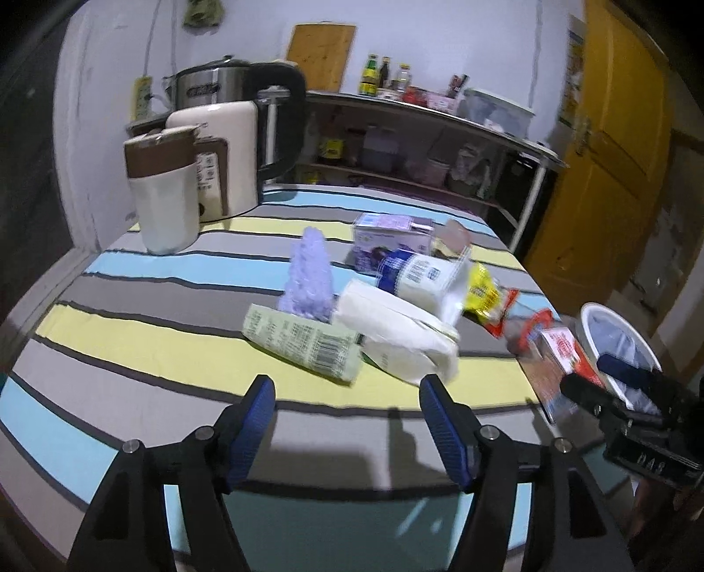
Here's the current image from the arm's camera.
At what distance from the camera does pixel 300,477 appear?
0.118 meters
Pixel 205,466: more than 0.1 meters from the lens or not?
no
depth of the pale green tissue packet
0.166 meters
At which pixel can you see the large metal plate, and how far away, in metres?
not visible
